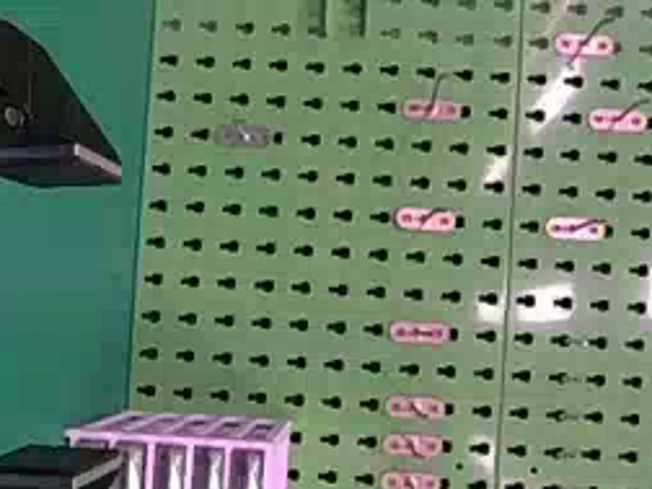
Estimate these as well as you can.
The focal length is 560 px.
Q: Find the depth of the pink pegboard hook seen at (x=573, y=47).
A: about 74.8 cm
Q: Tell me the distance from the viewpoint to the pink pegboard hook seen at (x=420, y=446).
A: about 74.4 cm
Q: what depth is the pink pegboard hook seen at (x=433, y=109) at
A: about 75.1 cm
